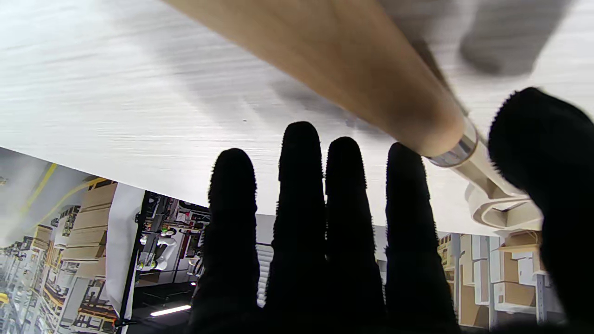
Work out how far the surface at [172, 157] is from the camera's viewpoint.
220 mm
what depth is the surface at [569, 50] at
79 mm
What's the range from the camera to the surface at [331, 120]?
135 mm
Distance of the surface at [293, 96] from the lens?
118 mm
